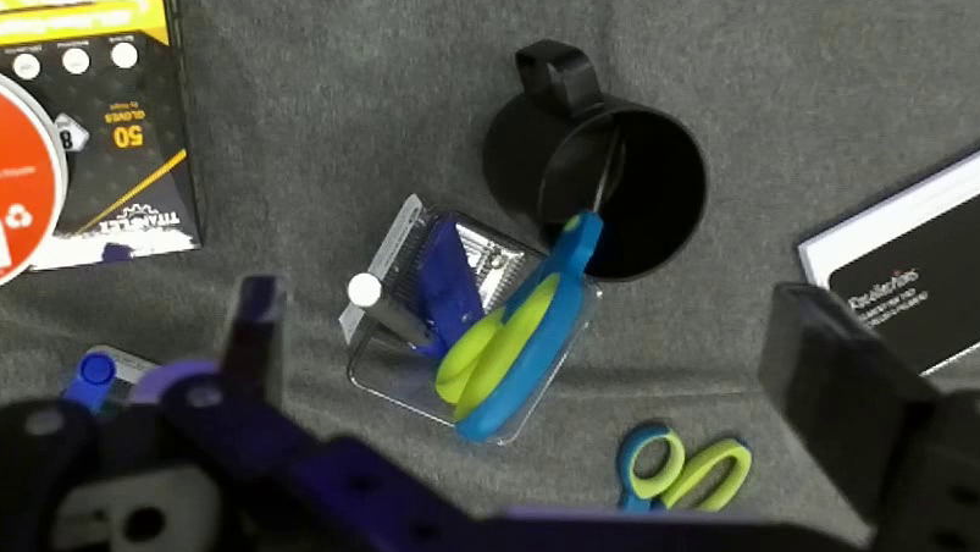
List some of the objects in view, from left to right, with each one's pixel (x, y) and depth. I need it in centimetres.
- white marker: [365, 291], 37.3 cm
- clear plastic container: [381, 363], 52.8 cm
- blue plastic clip: [450, 299], 45.2 cm
- blue green scissors: [492, 371], 38.2 cm
- black mug: [564, 144], 41.0 cm
- blue green scissors: [676, 479], 56.9 cm

